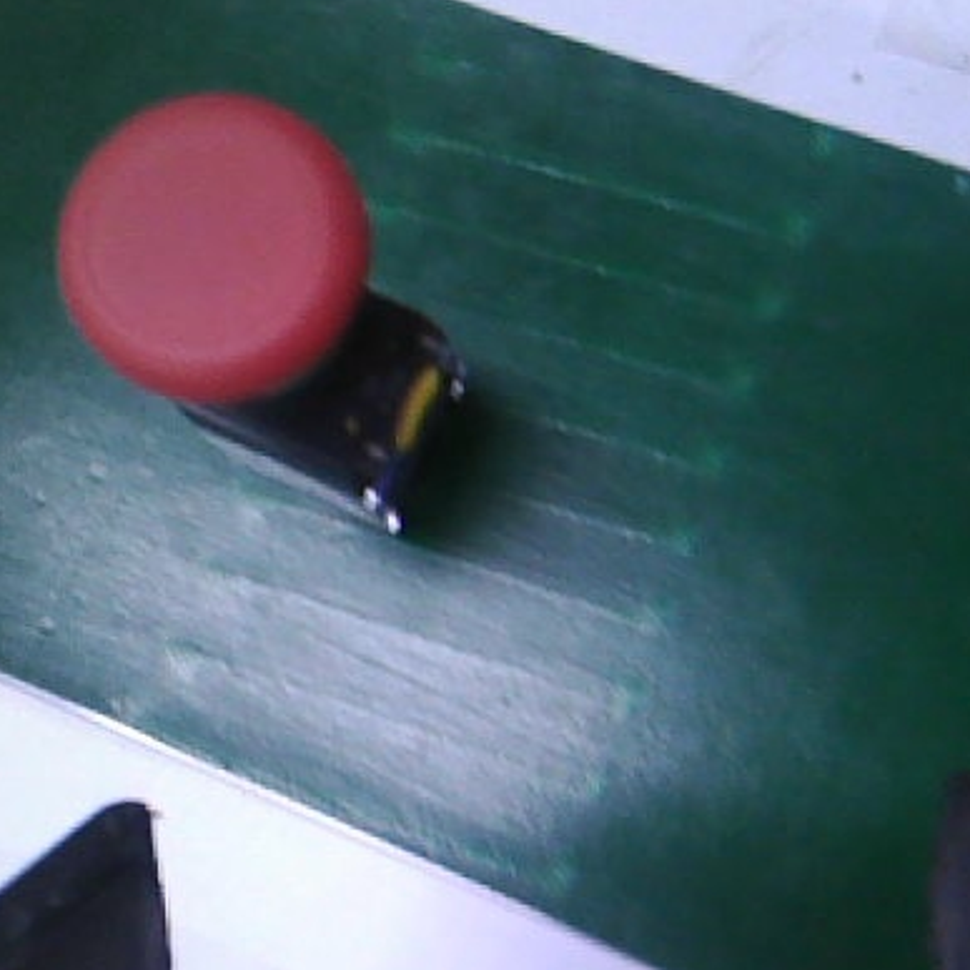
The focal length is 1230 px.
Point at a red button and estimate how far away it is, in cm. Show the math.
Position in the image: (214, 219)
Opposite edges: (106, 357), (324, 139)
Size in the image = sqrt((324 - 106)^2 + (357 - 139)^2) = 308 px
Physical size: about 3.7 cm
Depth = focal length * physical size / size in the image = 1230 * 3.7 / 308 = 14.8 cm
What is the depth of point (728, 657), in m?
0.208
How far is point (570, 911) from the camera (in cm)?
20.2
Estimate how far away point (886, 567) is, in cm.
20.9
